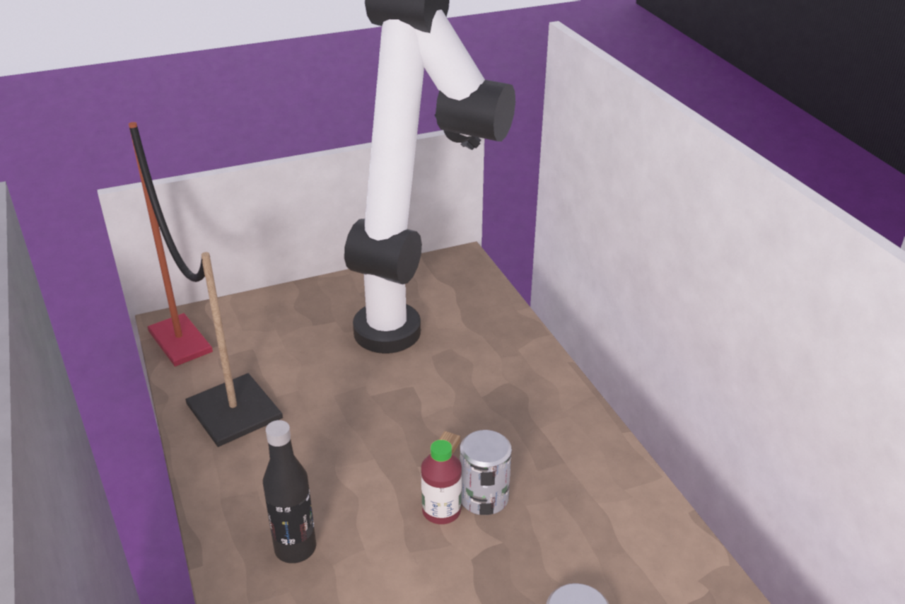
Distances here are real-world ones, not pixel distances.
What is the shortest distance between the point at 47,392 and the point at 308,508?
0.500 m

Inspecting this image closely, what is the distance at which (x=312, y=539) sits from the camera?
1.273 meters

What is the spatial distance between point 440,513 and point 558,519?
17.7 centimetres

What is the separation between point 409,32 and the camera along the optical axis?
142.5 cm

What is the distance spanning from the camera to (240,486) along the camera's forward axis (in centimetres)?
138.9

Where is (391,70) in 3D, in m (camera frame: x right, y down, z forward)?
(-0.098, -0.370, 1.449)

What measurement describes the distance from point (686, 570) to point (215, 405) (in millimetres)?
791

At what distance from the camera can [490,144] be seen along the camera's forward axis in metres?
4.322

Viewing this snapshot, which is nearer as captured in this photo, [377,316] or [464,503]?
[464,503]

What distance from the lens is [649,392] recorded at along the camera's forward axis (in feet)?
5.639

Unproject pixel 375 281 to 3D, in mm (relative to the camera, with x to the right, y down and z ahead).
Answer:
(-136, -35, 1590)

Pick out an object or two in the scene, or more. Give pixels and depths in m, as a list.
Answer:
- bottle (288, 498): 1.197 m

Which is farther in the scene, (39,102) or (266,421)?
(39,102)

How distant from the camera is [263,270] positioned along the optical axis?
5.911ft

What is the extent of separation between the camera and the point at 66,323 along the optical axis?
316.7 cm

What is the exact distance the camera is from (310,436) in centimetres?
147.9

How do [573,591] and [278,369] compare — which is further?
[278,369]

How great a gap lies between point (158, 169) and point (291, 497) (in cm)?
323.0
